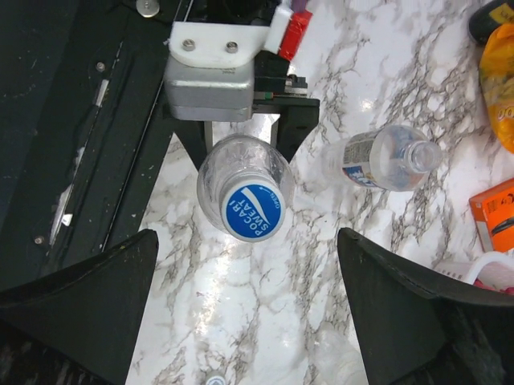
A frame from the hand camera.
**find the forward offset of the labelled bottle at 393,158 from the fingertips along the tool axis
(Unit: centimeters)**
roughly 14.6 cm

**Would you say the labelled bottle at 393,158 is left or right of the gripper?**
right

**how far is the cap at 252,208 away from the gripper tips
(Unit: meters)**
roughly 0.029 m

